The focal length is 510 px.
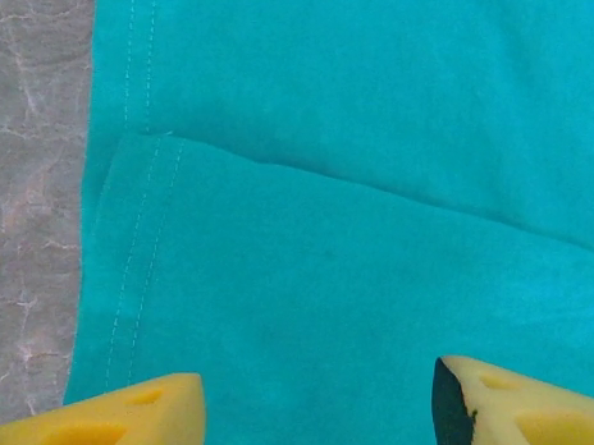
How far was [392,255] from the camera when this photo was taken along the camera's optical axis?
0.527ft

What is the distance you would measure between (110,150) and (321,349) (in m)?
0.090

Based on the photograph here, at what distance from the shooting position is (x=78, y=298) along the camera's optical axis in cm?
15.5

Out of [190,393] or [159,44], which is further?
[159,44]

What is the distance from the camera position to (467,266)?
16.2 cm

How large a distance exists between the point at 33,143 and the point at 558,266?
17.1 cm

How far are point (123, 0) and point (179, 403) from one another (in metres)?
0.126

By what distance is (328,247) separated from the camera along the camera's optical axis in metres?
0.159

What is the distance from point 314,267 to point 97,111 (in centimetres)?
8.2

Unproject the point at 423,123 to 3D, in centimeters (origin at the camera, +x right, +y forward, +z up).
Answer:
(4.1, 16.0, 3.2)

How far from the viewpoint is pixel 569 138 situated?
0.533 feet

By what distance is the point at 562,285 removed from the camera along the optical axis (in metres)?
0.163

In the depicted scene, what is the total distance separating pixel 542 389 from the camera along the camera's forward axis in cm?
7.7

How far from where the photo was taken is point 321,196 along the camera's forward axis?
0.520ft

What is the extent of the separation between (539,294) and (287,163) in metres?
0.093

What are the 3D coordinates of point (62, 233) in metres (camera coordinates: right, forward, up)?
(-0.071, 0.154, -0.003)

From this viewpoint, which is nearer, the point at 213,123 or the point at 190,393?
the point at 190,393

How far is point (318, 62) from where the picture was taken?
157mm

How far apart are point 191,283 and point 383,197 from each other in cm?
6.6

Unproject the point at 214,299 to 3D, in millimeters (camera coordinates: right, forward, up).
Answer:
(-25, 157, -24)
